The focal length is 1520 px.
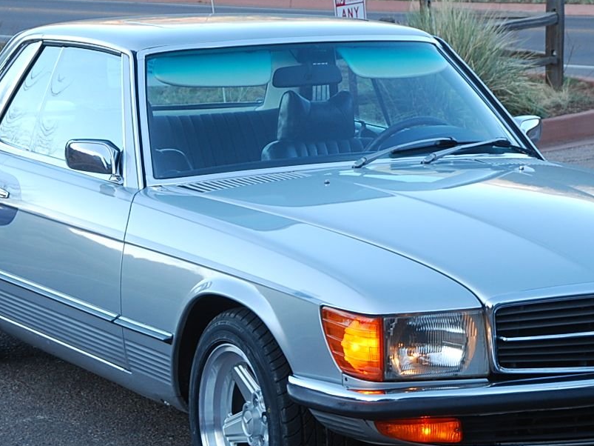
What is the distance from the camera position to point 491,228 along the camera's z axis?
14.7 ft

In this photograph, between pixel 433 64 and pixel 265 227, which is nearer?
pixel 265 227

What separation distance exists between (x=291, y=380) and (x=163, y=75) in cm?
168

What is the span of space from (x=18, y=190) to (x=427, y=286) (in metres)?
2.23

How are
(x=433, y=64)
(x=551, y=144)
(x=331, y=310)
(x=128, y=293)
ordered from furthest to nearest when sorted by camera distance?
1. (x=551, y=144)
2. (x=433, y=64)
3. (x=128, y=293)
4. (x=331, y=310)

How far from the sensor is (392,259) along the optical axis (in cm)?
427

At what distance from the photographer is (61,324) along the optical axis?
5.51 metres

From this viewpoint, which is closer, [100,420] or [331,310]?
[331,310]

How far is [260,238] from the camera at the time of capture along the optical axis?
4.53 meters

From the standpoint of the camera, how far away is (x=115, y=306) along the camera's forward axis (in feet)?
16.8

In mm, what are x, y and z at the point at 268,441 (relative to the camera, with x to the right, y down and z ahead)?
(-82, 635, 4426)

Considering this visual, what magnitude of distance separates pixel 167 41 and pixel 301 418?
186 cm

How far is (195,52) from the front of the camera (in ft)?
18.4

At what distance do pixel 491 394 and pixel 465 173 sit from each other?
1.33 metres

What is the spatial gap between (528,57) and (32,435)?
11.2 meters

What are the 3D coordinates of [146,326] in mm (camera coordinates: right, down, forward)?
(-490, 337, 4950)

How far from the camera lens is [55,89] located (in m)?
6.07

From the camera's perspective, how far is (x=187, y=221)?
4.85 m

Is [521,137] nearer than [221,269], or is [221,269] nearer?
[221,269]

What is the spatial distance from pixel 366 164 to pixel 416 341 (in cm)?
137

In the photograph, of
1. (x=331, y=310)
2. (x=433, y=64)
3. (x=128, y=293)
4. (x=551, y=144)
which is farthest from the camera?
(x=551, y=144)

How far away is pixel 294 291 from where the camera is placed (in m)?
4.27

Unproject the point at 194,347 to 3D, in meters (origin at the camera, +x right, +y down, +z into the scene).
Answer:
(-0.33, 0.40, 4.92)
